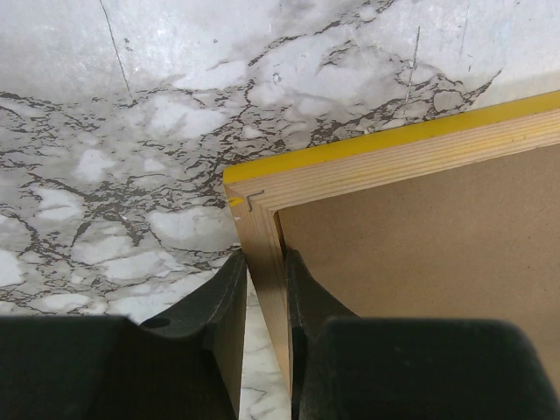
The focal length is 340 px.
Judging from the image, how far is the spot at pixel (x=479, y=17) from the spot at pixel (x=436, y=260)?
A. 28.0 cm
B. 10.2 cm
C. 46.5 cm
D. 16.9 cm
B. 10.2 cm
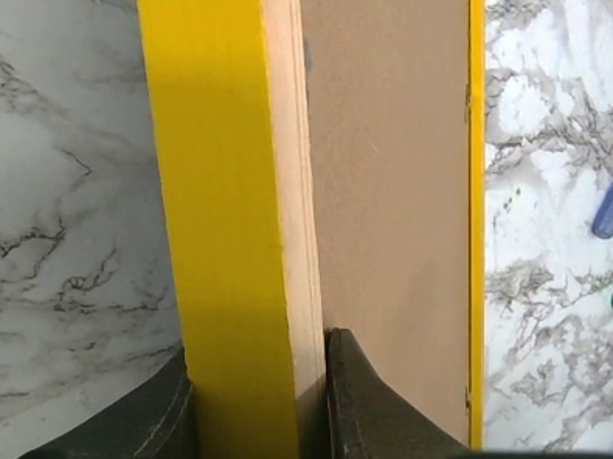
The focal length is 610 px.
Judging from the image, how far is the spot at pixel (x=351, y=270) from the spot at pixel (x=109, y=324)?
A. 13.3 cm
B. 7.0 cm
A. 13.3 cm
